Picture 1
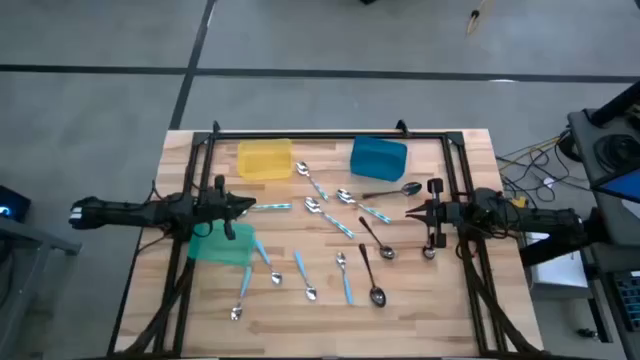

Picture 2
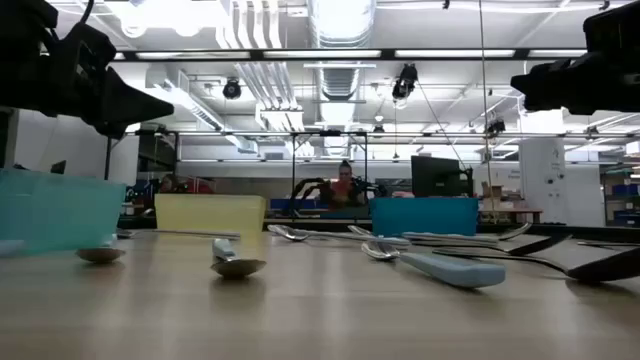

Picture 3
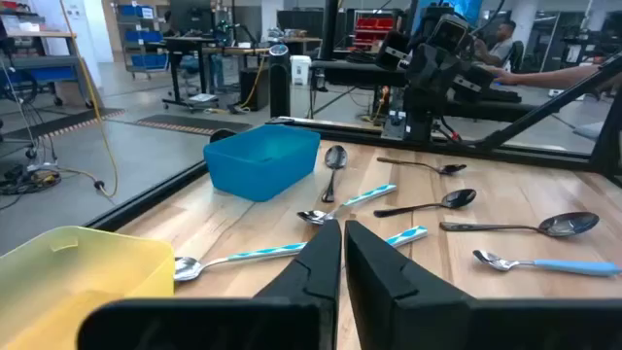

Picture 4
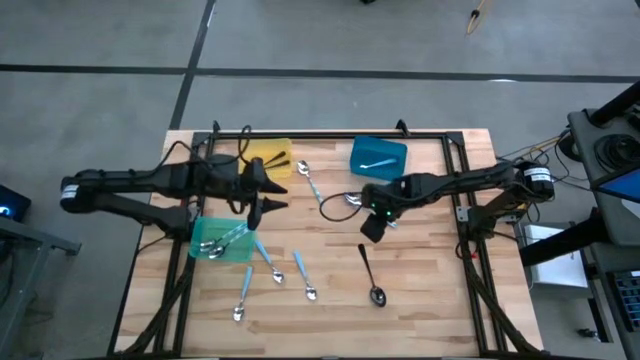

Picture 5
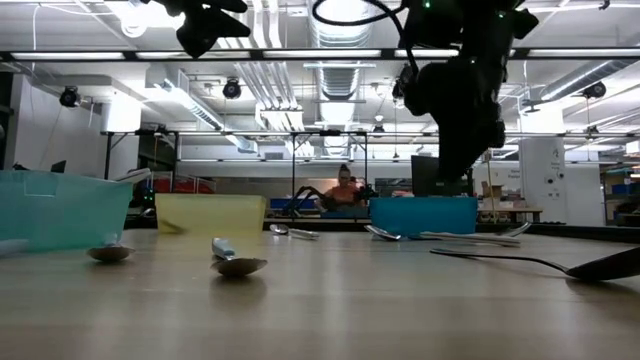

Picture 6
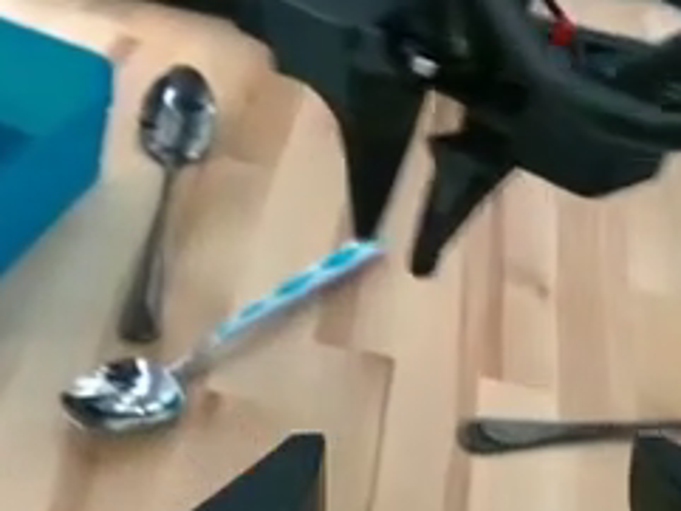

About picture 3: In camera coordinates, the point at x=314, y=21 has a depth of 5.69 metres.
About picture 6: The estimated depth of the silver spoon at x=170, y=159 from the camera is 0.55 metres.
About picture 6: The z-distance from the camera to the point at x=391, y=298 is 0.50 metres.
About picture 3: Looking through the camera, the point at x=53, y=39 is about 3.96 metres away.
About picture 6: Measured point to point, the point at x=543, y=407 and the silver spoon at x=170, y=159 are 0.26 metres apart.
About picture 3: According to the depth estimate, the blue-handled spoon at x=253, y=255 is 0.35 metres from the camera.
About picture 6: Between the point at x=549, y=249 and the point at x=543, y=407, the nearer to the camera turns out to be the point at x=543, y=407.
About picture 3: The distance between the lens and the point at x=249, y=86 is 4.43 metres.
